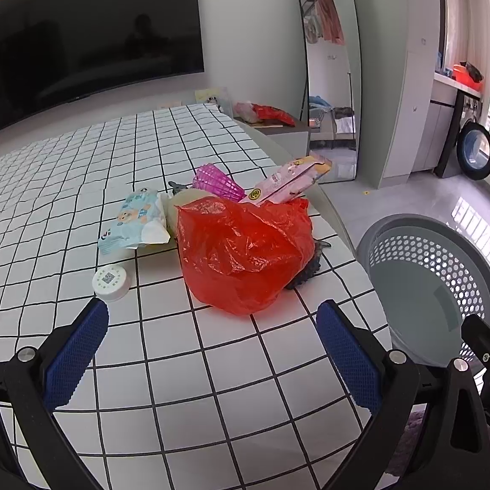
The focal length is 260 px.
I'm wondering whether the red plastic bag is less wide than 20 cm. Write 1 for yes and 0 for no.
1
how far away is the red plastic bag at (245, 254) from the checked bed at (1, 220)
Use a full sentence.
The checked bed and the red plastic bag sit about 43.1 cm from each other.
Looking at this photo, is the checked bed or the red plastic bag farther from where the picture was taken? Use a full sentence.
Comparing how far the checked bed and the red plastic bag are from the camera, the farther is the checked bed.
